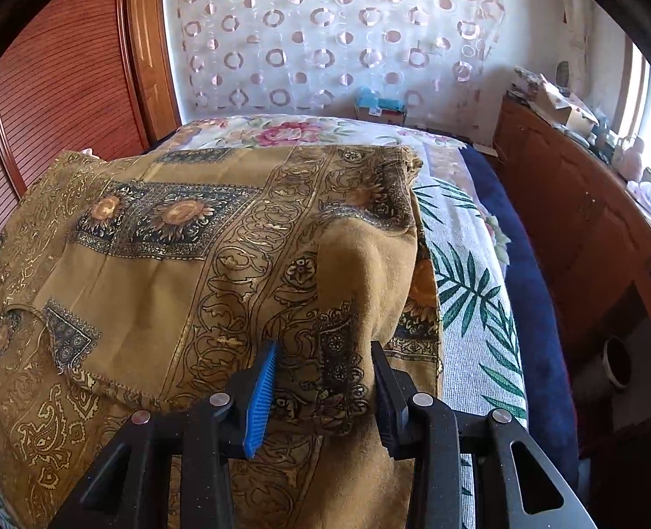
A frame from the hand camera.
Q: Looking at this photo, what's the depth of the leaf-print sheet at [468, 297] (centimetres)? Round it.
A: 16 centimetres
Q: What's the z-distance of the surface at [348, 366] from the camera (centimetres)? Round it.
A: 10 centimetres
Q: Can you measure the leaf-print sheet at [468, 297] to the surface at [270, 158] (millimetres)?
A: 200 millimetres
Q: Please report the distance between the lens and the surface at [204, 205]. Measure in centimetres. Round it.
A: 19 centimetres
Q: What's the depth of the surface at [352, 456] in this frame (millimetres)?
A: 86 millimetres
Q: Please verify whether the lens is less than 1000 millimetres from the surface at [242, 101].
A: no
